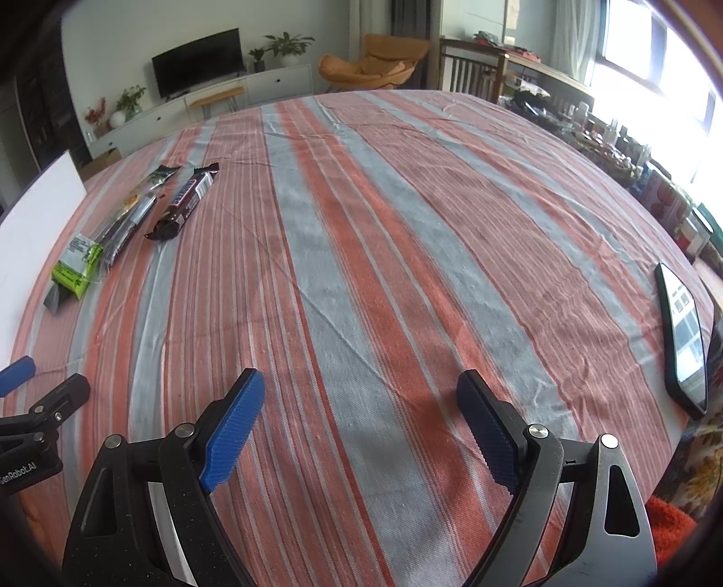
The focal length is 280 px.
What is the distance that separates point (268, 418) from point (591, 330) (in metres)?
0.19

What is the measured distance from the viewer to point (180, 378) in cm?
11.8

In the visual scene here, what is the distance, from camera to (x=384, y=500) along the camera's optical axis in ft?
0.29

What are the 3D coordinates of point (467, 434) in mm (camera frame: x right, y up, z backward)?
(47, -58, -103)

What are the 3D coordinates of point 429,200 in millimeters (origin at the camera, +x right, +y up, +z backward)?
(55, 77, -202)

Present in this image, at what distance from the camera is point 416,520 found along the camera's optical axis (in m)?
0.08

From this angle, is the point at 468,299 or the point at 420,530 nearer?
the point at 420,530

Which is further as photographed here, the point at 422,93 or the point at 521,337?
the point at 422,93

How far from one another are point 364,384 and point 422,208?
13.7 centimetres

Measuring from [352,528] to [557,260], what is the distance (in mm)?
206

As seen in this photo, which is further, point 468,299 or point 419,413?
point 468,299

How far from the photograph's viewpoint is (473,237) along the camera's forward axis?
0.578 ft

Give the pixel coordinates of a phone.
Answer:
(682, 342)

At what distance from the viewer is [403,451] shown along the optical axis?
0.10 metres

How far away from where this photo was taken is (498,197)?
210 millimetres

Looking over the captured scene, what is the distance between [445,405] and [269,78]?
282.0cm

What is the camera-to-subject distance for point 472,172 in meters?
0.24

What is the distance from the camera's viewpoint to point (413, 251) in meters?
0.17
